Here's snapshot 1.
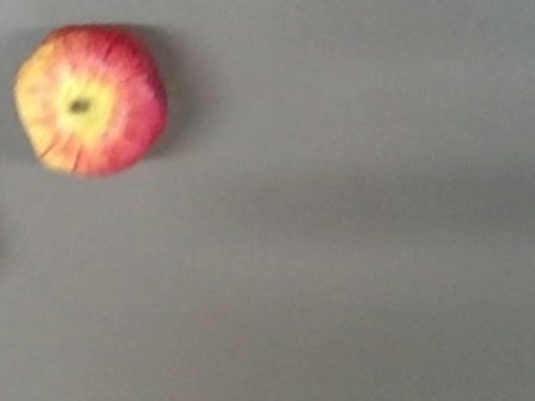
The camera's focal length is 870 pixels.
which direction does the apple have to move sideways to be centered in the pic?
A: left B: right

B

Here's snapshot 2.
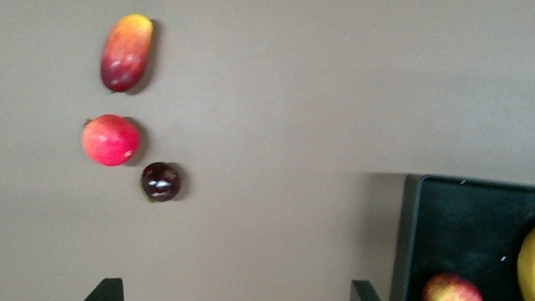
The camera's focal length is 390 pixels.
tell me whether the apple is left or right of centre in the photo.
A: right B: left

A

